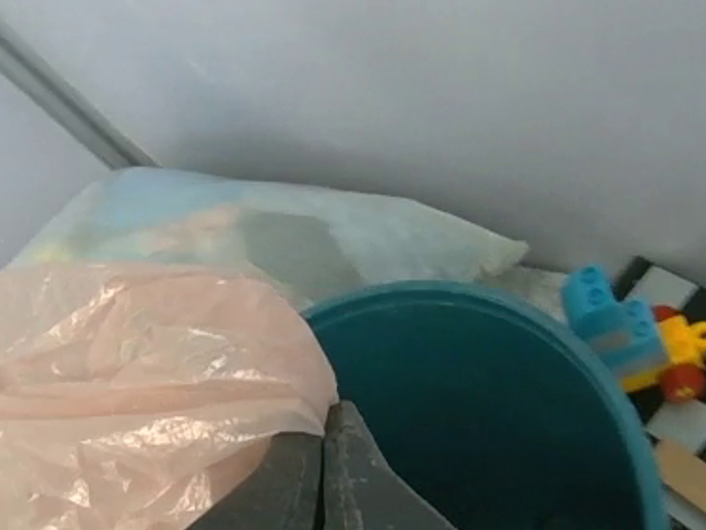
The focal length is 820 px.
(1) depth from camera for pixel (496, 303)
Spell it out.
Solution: Thirty-six centimetres.
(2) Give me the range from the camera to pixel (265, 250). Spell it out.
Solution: Fifty-five centimetres.
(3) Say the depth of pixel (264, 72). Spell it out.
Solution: Sixty-one centimetres.
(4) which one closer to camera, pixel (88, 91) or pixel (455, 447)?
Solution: Pixel (455, 447).
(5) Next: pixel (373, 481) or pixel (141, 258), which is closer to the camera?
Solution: Pixel (373, 481).
